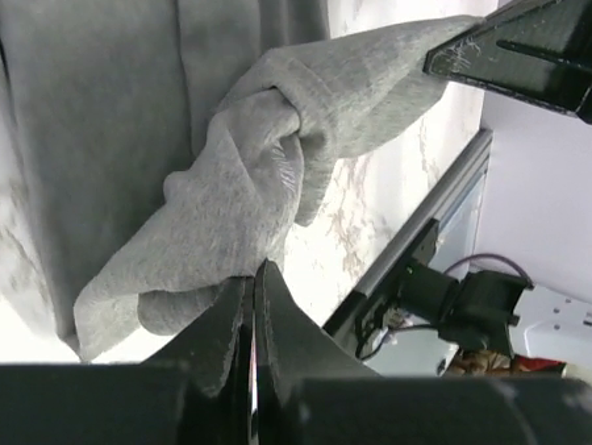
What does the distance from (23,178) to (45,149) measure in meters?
0.016

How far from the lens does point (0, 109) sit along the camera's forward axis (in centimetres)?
18.8

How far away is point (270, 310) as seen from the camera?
0.102 m

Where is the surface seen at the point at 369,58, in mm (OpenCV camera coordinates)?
(33, -74, 232)

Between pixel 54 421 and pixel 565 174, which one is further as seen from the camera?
pixel 565 174

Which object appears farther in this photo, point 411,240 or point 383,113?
point 411,240

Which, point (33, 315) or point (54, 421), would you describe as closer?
point (54, 421)

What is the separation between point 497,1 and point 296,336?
26.11 inches

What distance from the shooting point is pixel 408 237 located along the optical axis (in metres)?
0.636

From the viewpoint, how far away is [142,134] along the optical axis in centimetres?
24.2

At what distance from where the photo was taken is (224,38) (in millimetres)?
260

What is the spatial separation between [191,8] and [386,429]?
243 millimetres

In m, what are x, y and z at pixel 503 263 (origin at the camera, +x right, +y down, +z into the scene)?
(0.367, 0.073, 0.944)

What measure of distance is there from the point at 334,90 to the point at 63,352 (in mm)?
186

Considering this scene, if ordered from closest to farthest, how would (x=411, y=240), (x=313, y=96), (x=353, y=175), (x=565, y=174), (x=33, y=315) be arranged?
1. (x=313, y=96)
2. (x=33, y=315)
3. (x=353, y=175)
4. (x=411, y=240)
5. (x=565, y=174)

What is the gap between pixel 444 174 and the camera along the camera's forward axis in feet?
2.345

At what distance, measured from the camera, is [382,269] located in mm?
596

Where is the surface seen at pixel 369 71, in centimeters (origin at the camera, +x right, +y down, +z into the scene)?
(3.2, -6.7, 22.8)

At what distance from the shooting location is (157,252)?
165 millimetres

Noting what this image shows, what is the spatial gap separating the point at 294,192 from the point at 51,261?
120 mm

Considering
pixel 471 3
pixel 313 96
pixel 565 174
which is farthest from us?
pixel 565 174

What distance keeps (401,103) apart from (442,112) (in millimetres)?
347

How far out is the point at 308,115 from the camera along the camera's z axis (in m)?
0.203
